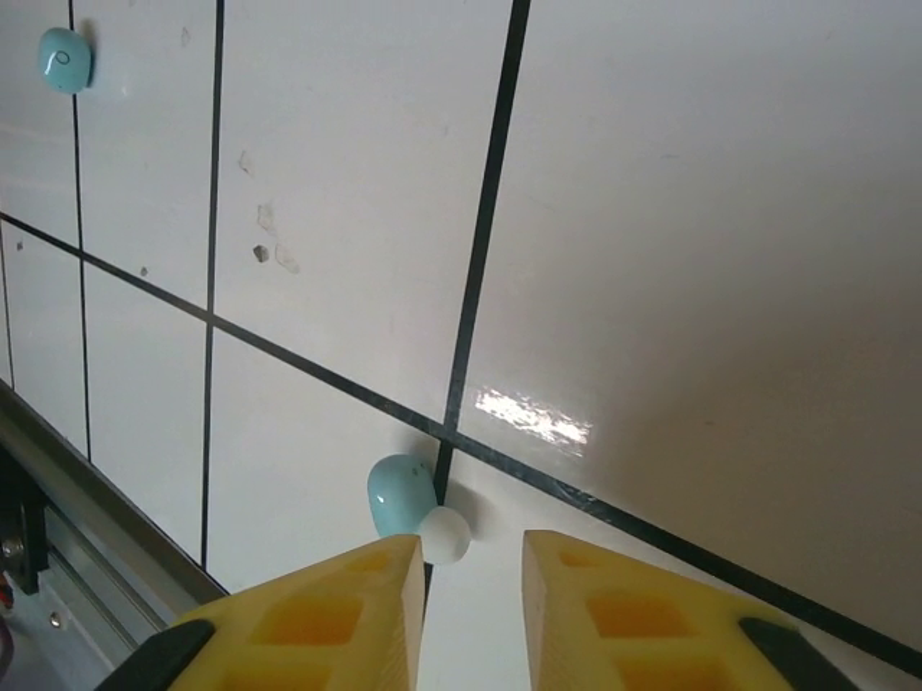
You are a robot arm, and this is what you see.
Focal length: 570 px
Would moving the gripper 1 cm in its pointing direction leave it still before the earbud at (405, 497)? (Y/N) Y
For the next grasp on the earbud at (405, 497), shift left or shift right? Left
